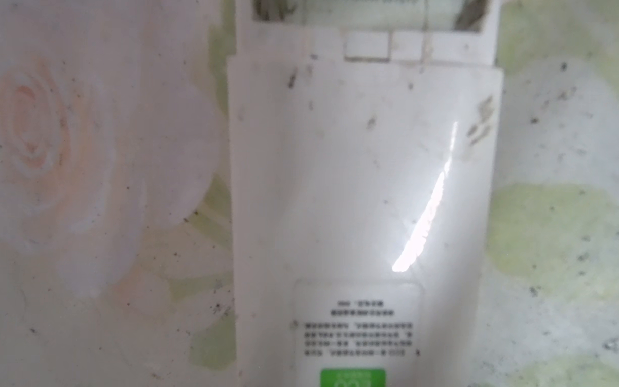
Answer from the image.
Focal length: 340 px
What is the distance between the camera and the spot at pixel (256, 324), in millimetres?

77 mm.

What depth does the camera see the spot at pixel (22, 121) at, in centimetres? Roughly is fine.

That's 14 cm.

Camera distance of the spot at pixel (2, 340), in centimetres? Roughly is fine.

16 cm.

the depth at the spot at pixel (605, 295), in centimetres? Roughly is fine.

Approximately 7 cm.

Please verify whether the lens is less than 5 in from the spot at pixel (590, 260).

Yes

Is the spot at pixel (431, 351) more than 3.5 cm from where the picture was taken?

Yes

